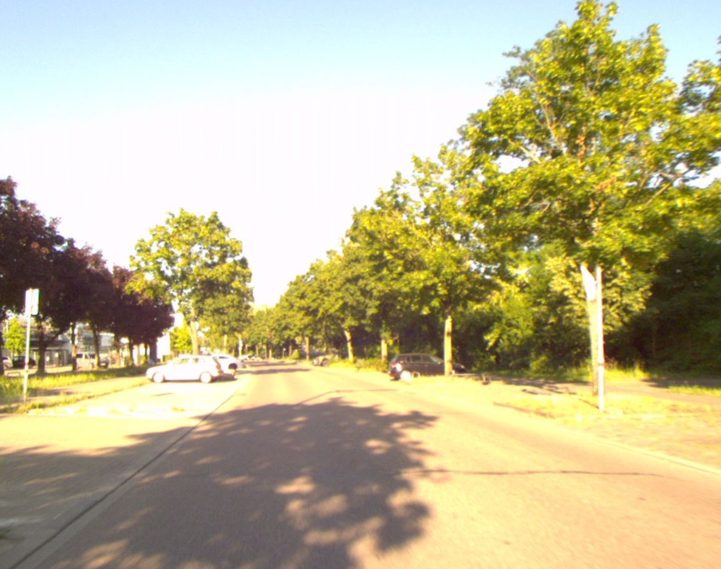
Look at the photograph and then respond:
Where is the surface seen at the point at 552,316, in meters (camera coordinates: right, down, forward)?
(9.79, 1.85, 32.09)

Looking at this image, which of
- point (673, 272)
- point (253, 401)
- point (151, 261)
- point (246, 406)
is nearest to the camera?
point (246, 406)

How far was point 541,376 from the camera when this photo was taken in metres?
29.8

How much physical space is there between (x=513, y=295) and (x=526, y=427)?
83.3 ft

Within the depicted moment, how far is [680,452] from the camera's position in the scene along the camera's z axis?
988 centimetres

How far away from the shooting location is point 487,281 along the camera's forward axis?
85.9 ft

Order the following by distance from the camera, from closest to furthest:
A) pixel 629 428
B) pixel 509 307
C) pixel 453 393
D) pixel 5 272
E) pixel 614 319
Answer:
pixel 629 428
pixel 453 393
pixel 5 272
pixel 614 319
pixel 509 307

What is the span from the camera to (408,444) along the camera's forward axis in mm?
10207

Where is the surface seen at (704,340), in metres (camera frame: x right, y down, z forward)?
(15.36, 2.79, 28.58)

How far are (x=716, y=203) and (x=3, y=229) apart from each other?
3010cm

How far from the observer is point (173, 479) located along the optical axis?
729cm

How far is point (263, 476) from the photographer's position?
7451mm

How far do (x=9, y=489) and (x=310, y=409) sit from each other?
34.5ft

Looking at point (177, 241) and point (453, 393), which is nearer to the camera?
point (453, 393)

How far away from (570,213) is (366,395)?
1010 cm

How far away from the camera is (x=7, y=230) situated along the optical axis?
93.3ft

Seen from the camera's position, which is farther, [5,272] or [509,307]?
[509,307]

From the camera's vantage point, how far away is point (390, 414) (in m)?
15.4

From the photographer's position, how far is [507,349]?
3693 centimetres

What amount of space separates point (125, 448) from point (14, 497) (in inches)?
139

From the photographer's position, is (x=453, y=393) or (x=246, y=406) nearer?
(x=246, y=406)

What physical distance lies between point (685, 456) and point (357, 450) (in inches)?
202

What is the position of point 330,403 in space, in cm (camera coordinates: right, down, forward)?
(-109, 385, 1813)
